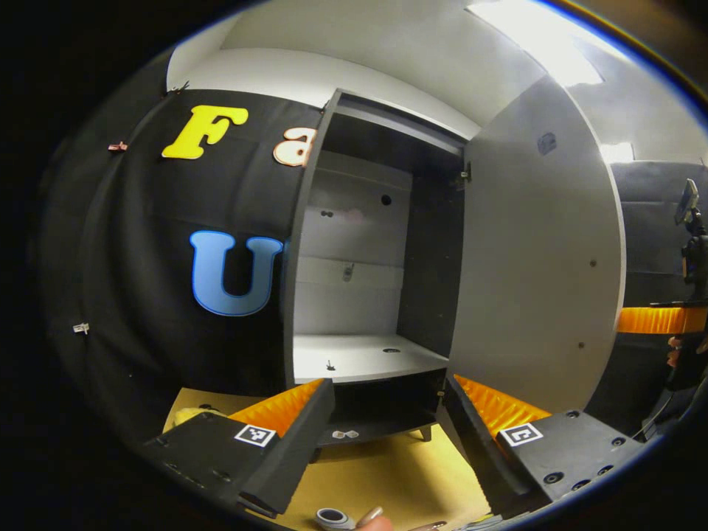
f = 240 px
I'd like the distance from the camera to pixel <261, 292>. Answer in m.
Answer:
0.746 meters
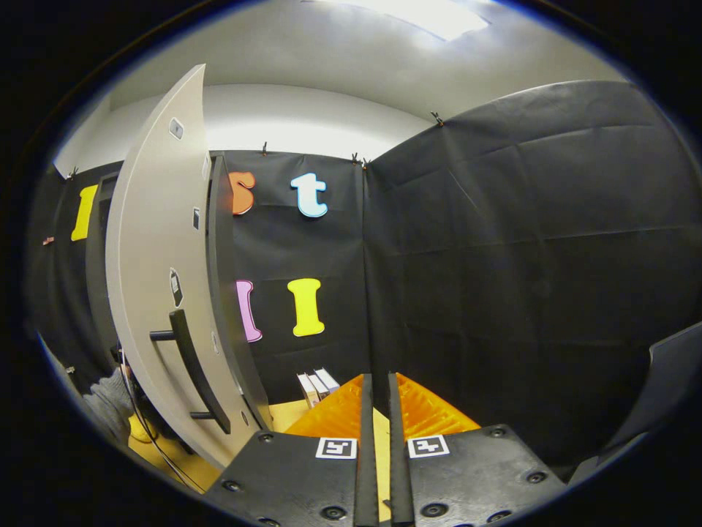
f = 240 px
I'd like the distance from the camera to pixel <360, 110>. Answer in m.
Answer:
1.462 meters
